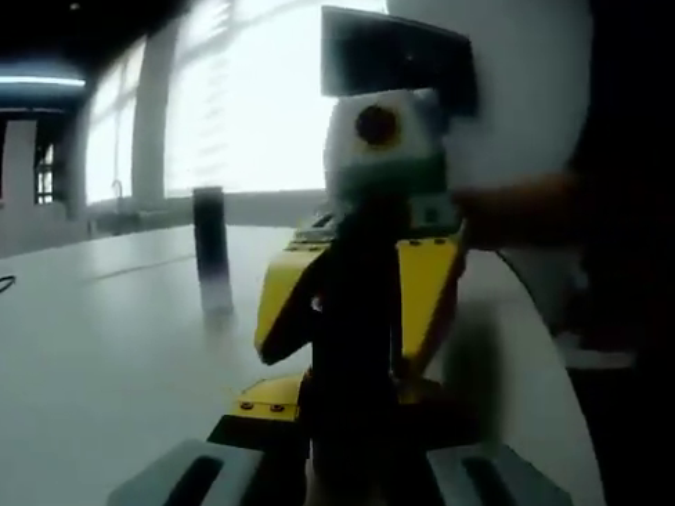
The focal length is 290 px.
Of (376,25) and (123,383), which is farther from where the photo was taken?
(376,25)

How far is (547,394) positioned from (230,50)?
219.6cm

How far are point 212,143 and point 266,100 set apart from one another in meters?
0.506

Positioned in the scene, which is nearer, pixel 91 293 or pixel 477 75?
pixel 91 293

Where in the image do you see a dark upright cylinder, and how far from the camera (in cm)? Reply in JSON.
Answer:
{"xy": [209, 239], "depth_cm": 25.8}

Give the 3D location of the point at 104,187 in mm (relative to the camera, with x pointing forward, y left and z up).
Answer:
(2614, 2769, 769)

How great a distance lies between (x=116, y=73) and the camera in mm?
2268

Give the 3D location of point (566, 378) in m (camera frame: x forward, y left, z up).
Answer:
(0.141, -0.156, -0.086)

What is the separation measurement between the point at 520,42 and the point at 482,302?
121.8 cm

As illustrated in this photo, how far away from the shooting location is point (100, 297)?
0.312 meters

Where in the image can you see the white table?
(61, 371)

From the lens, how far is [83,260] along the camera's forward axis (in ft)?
1.688

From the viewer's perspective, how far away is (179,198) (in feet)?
6.465

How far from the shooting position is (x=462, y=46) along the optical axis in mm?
861

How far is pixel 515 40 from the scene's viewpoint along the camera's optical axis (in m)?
0.813

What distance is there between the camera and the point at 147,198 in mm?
2186

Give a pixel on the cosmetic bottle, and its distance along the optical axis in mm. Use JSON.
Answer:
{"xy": [356, 329], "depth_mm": 100}

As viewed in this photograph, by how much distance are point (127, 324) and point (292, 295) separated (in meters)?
0.268

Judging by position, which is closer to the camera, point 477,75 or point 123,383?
point 123,383

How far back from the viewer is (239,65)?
1526 millimetres
